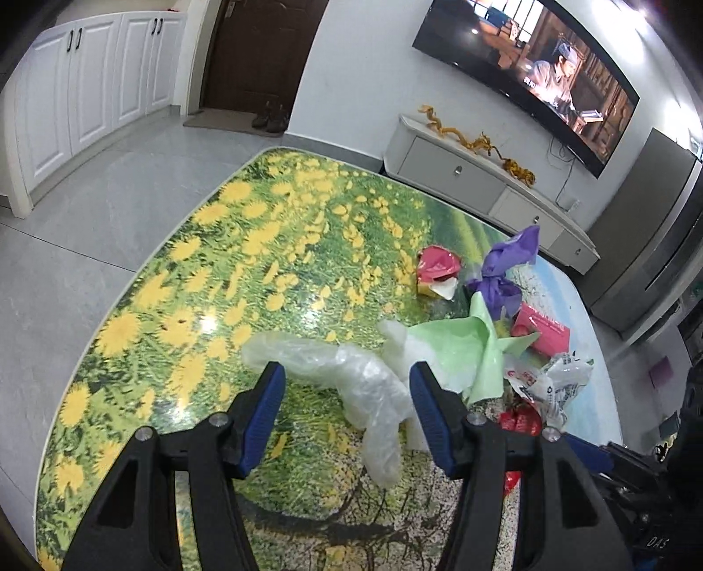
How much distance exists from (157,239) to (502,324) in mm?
955

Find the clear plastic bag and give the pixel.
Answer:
[365, 387]

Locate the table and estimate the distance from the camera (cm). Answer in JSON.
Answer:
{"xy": [185, 281], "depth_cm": 16.0}

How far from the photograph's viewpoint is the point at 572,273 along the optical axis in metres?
1.686

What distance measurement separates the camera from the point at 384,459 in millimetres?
113

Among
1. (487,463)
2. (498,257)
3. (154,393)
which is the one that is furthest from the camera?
(498,257)

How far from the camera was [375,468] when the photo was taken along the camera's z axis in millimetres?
113

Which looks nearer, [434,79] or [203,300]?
[203,300]

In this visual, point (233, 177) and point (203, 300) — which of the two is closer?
point (203, 300)

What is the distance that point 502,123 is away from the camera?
1149 mm

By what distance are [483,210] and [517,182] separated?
0.285 meters

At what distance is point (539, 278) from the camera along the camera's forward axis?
33.5 cm

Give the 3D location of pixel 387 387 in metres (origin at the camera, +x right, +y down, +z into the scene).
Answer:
(0.019, 0.044, 0.125)

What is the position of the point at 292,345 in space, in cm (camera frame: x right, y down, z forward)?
(-2.7, 2.5, 13.0)

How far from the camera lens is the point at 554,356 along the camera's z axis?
0.558 ft

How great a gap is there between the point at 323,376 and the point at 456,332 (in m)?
0.099

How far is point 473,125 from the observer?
120.3 cm

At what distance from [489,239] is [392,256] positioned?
0.650ft

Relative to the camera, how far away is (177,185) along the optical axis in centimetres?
93.1
